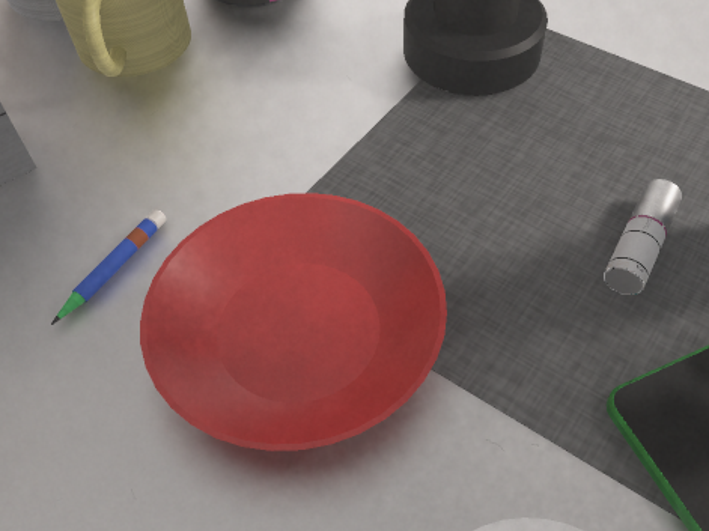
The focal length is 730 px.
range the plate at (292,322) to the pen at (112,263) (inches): 4.1
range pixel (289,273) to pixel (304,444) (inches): 4.3
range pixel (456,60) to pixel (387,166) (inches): 3.2
